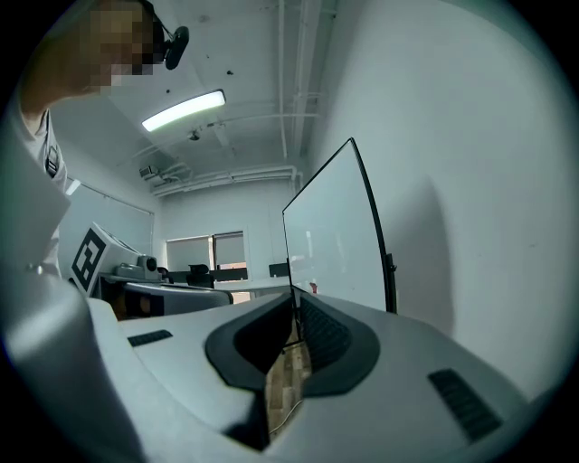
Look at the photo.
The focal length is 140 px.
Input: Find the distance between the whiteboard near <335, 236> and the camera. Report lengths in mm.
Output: Around 757 mm.
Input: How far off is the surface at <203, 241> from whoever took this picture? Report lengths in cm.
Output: It's roughly 269.1 cm from the lens.
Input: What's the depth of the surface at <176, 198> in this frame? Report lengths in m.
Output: It's about 2.736 m away.
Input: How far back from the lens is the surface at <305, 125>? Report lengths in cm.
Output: The surface at <305, 125> sits about 230.5 cm away.
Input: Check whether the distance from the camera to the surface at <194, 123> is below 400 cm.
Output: Yes.
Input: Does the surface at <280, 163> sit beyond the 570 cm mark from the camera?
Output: No.
